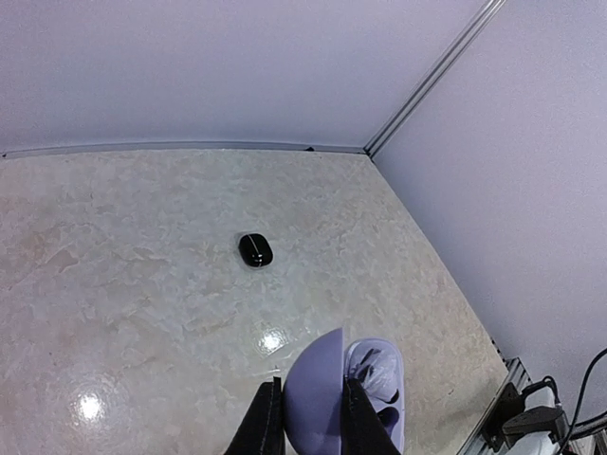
(1) Not the pixel distance, the real one: how far is point (x=508, y=48) from point (x=447, y=61) in mm? Reply in plain English.
Solution: Looks like 173 millimeters.
(2) Not the pixel distance, the real one: how far is point (x=457, y=408) from point (x=566, y=60) in mm? Reply in plain English.
Solution: Looks like 796 millimeters.
(3) Not the pixel distance, the real one: how far is point (x=524, y=195) from point (x=504, y=137) in mm? Reply in plain English.
Solution: Looks like 150 millimeters.
(4) If you measured from the camera, would point (x=508, y=48) or point (x=457, y=408) be closer? Reply in plain English.
Solution: Looks like point (x=457, y=408).
(5) quick q: point (x=447, y=61) farther from cam than point (x=225, y=413)? Return a boolean.
Solution: True
